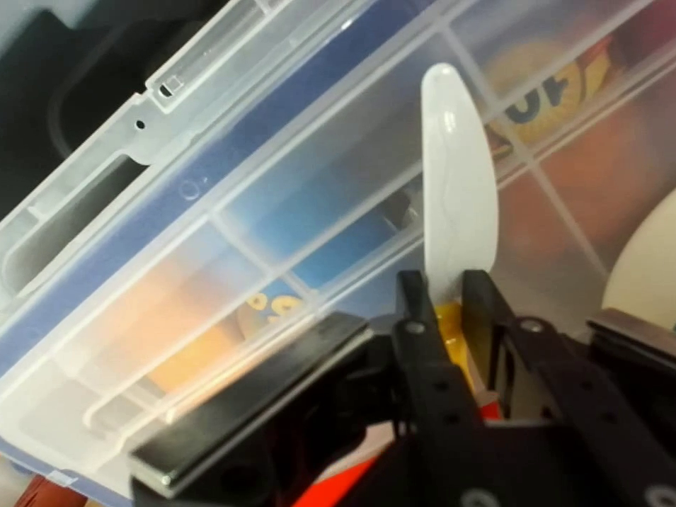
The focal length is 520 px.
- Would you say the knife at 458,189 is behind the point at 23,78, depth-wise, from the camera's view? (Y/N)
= N
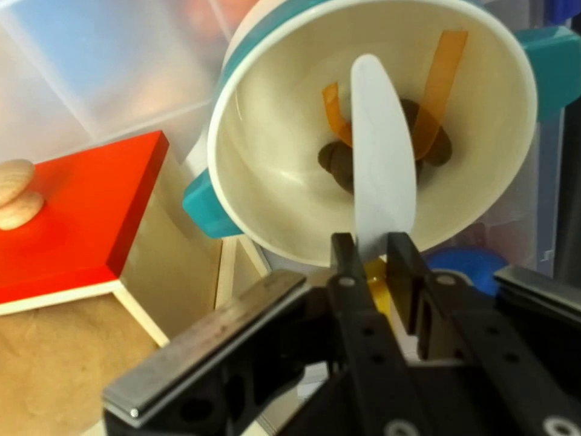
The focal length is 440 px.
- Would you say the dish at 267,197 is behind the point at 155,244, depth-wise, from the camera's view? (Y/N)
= Y
